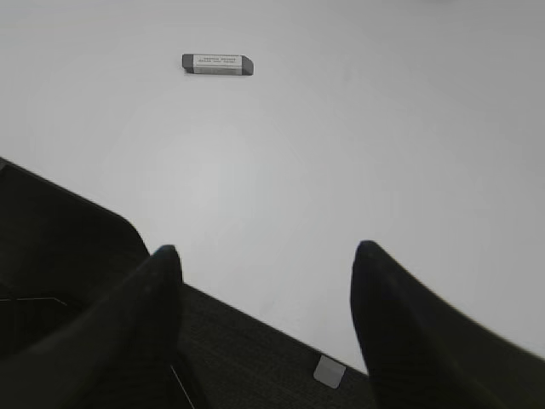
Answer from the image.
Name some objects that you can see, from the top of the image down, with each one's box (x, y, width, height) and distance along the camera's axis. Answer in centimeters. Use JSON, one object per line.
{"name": "gray rectangular eraser", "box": [182, 54, 72, 22], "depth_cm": 37.6}
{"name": "gray rectangular eraser", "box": [313, 355, 33, 34], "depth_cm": 93.5}

